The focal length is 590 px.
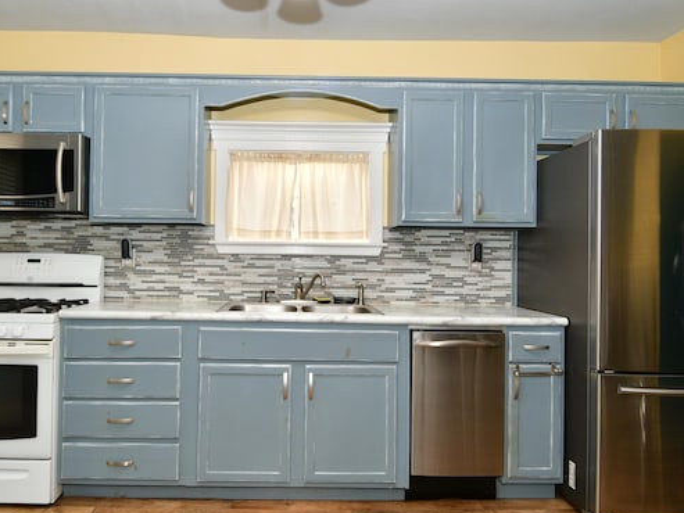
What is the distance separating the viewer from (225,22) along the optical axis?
10.7 ft

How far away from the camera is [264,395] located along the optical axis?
9.03 feet

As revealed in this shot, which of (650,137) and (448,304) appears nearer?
(650,137)

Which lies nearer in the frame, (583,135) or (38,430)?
(38,430)

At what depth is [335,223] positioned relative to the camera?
3421 mm

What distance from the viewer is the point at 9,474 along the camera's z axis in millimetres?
2603

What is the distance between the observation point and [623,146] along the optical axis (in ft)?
8.52

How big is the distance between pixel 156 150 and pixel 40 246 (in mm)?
947

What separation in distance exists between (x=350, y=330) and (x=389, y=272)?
79 centimetres

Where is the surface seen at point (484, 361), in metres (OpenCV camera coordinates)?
(0.66, 0.49, 2.82)

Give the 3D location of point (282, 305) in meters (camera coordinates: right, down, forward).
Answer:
(-0.33, 0.27, 3.29)

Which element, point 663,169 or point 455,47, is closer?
point 663,169

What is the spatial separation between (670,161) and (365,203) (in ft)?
4.95

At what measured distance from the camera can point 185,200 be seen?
121 inches

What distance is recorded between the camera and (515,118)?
319 cm

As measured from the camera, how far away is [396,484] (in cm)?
280

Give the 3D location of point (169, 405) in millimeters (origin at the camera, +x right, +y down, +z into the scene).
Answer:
(-806, 699, 2732)

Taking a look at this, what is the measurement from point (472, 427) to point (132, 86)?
2416 mm

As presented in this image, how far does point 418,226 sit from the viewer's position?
3239mm

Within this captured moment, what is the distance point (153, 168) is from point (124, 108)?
35 cm

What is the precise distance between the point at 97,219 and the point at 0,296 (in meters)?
0.77
